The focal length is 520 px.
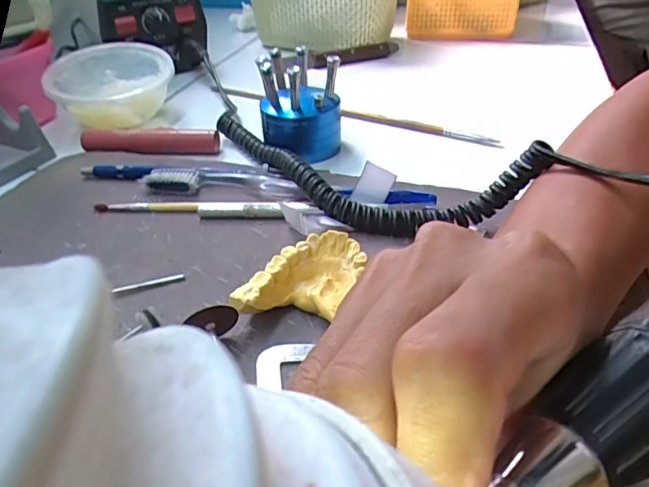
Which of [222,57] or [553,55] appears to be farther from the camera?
[222,57]

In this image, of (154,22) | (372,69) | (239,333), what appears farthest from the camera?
(372,69)

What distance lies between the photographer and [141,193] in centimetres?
34.2

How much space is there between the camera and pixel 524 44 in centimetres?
56.9

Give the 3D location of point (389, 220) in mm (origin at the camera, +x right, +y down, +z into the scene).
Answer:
(36, -13, 291)

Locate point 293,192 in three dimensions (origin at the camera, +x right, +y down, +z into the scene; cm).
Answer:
(-2.0, -3.2, 32.8)

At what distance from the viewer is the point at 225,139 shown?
40.4cm

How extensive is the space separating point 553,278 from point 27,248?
0.952 ft

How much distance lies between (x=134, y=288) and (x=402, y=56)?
1.399 ft

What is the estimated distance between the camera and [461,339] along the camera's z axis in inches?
3.59

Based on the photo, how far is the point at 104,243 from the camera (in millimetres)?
301

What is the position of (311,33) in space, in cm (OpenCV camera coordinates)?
(-1.5, -23.4, 57.8)

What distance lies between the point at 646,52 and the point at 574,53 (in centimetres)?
64.4

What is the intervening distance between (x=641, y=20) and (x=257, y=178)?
1.11 m

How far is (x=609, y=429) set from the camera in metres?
0.11

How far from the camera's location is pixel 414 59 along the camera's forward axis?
1.857 ft

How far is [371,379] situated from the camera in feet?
0.34

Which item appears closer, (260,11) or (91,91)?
(91,91)

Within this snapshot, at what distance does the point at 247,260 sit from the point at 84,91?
0.753ft

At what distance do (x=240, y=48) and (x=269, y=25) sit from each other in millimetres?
123

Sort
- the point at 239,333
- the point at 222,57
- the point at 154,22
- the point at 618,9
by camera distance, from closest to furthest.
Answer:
the point at 239,333, the point at 154,22, the point at 222,57, the point at 618,9

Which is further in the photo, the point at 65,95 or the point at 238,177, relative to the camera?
the point at 65,95

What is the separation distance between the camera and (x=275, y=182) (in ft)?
1.10
